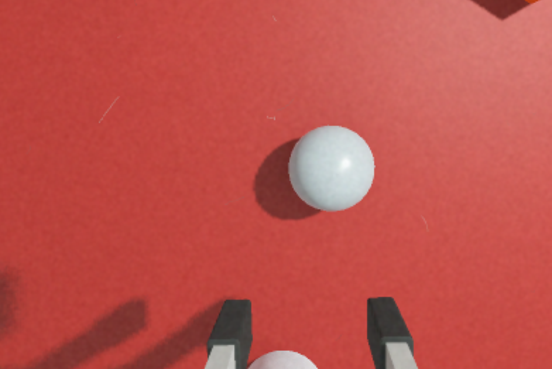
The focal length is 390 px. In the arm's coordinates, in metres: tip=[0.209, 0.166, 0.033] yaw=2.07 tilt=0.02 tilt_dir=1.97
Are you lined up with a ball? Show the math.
Ball: at (331, 168)
Spot straight below the gripper: (303, 233)
Offset right in the picture ≈ 0.012 m
Offset up in the picture ≈ 0.043 m
Picture right, in the arm's axes = (cos(yaw), sin(yaw)) = (cos(2.07), sin(2.07)) = (-0.479, 0.878)
Picture up, in the arm's axes = (-sin(yaw), cos(yaw)) = (-0.878, -0.479)
Move = offset right * picture right + offset up * picture up = 0.012 * (-0.479, 0.878) + 0.043 * (-0.878, -0.479) = (-0.044, -0.010) m
Target = tip + move = (0.209, 0.166) + (-0.044, -0.010) = (0.165, 0.156) m
Distance to move = sqrt((-0.044)^2 + (-0.010)^2) = 0.045 m
Lined up (within 0.02 m)? 0.045 >= 0.02, so no
